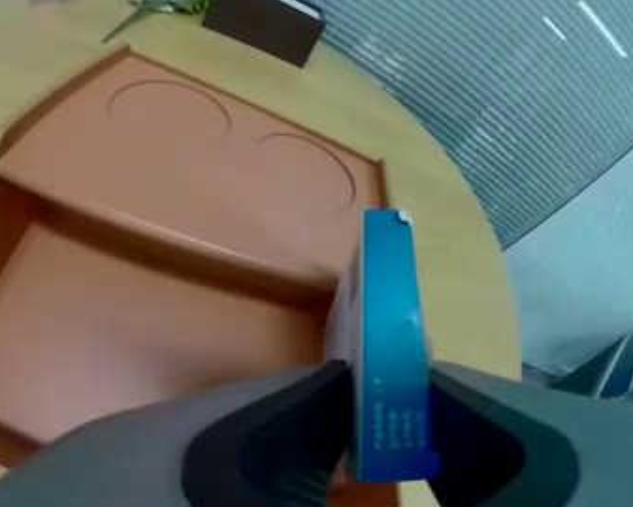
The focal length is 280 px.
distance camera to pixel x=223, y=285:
17 centimetres
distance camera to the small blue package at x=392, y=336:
9 centimetres
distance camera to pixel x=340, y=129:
42 centimetres
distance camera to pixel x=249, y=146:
20 centimetres
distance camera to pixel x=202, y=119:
19 centimetres
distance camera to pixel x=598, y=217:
69 centimetres
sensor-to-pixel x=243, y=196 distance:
17 centimetres
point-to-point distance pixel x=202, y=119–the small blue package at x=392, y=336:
19 centimetres
